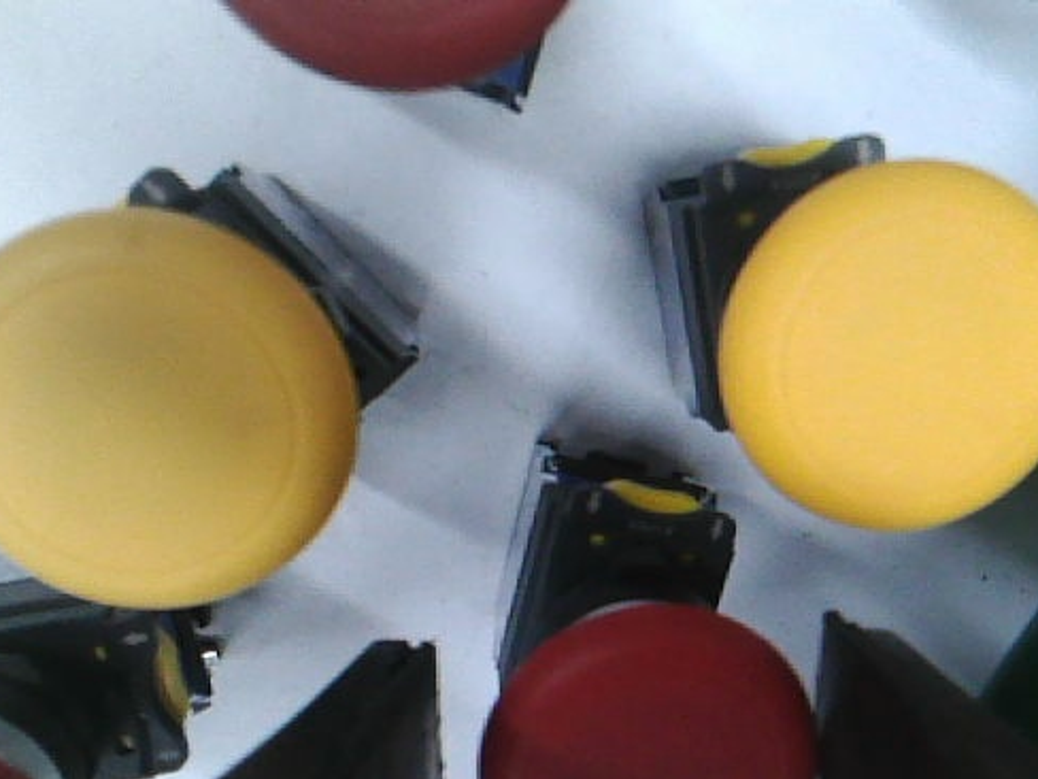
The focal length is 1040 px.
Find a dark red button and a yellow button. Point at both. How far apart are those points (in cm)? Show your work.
Dark red button: pixel (647, 756), depth ≈ 11.5 cm
Yellow button: pixel (907, 324), depth ≈ 10.4 cm
Difference in the image plane ≈ 5.3 cm
Depth difference = 11.5 - 10.4 = 1.1 cm
Straight-line distance = sqrt(difference in the image plane^2 + depth difference^2) = sqrt(5.3^2 + 1.1^2) = 5.4 cm
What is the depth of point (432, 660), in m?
0.121
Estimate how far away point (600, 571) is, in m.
0.149
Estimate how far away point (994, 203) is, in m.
0.103
